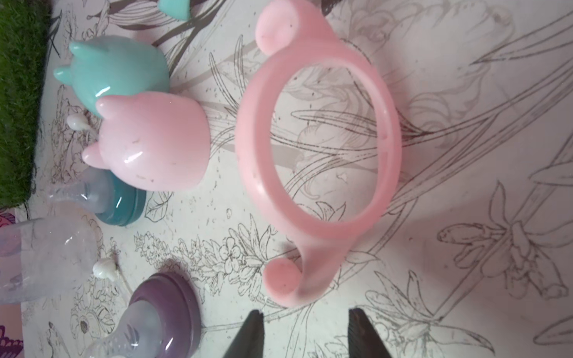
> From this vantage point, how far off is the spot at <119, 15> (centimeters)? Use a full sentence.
The spot at <119, 15> has a depth from the camera of 27.3 cm.
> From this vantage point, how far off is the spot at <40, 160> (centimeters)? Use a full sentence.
The spot at <40, 160> has a depth from the camera of 44.5 cm.
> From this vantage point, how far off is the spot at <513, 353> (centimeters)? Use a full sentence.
The spot at <513, 353> has a depth from the camera of 8.9 cm.
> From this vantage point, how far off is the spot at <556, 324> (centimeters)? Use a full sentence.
The spot at <556, 324> has a depth from the camera of 8.2 cm.
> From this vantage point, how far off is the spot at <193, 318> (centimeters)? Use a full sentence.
The spot at <193, 318> has a depth from the camera of 19.6 cm.
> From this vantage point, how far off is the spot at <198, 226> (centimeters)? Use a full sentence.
The spot at <198, 226> has a depth from the camera of 20.0 cm.
